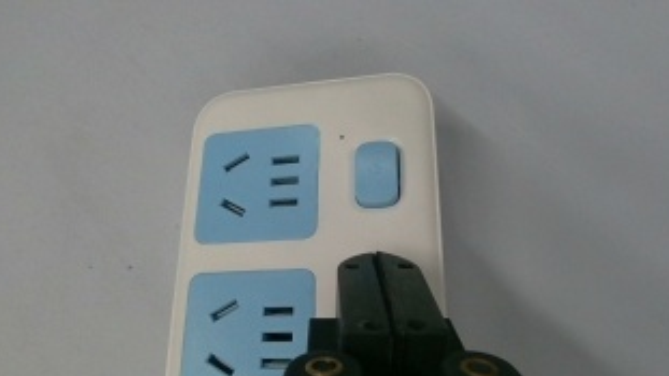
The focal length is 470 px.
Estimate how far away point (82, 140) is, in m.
0.184
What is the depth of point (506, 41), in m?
0.155
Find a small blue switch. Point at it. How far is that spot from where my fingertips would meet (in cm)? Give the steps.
Where the fingertips would meet: at (363, 284), depth ≈ 11.2 cm
Small blue switch: at (379, 172), depth ≈ 12.0 cm
Forward = object depth - fingertip depth = 12.0 - 11.2 = 0.8 cm
Right of the fingertips ≈ 0.5 cm
Down from the fingertips ≈ -2.8 cm
Total distance = √(forward² + right² + down²) = √(0.8² + 0.5² + (-2.8)²) = 3.0 cm
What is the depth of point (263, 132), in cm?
13.2
